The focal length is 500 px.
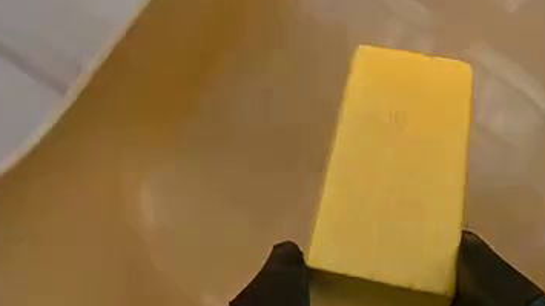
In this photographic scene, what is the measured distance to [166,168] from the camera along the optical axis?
0.201 m

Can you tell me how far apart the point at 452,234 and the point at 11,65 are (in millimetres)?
174

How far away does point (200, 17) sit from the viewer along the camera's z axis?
18.8 cm

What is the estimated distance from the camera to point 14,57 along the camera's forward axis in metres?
0.195

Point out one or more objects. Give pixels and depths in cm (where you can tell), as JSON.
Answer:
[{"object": "small yellow plastic brick", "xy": [392, 182], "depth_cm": 10.2}, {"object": "yellow plastic bin", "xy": [83, 209]}]

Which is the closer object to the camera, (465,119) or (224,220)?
(465,119)

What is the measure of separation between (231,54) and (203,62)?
0.43 inches

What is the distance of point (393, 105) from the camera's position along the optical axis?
0.112 metres

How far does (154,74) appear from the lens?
0.633ft

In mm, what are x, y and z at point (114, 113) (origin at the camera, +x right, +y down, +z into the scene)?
(-60, -15, 195)

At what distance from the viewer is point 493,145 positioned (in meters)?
0.190

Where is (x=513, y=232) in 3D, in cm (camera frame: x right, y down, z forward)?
(9.7, 3.2, 19.4)

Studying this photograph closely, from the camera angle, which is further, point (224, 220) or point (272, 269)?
point (224, 220)

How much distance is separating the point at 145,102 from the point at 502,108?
0.137 meters

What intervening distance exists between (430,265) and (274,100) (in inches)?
4.46

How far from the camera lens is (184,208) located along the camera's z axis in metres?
0.203

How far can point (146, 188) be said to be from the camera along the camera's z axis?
202 mm

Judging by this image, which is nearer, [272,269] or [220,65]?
[272,269]
